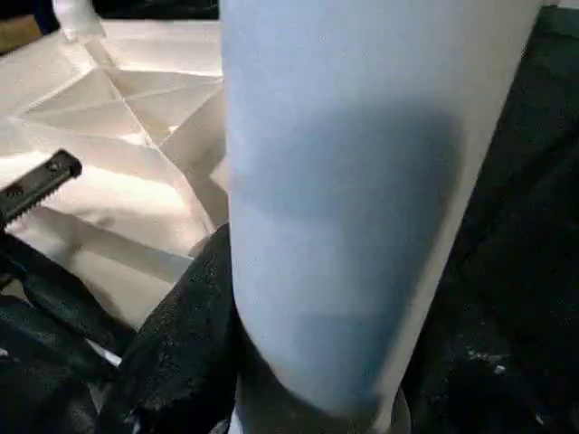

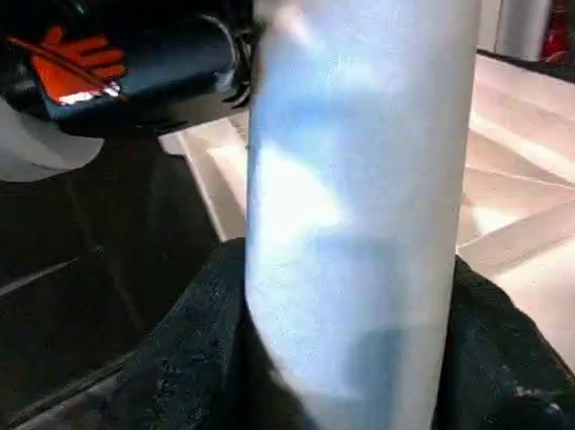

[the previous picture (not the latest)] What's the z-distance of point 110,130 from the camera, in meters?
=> 0.386 m
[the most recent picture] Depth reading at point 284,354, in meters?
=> 0.073 m
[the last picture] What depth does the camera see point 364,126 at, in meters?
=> 0.067 m
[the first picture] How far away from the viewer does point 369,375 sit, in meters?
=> 0.069 m
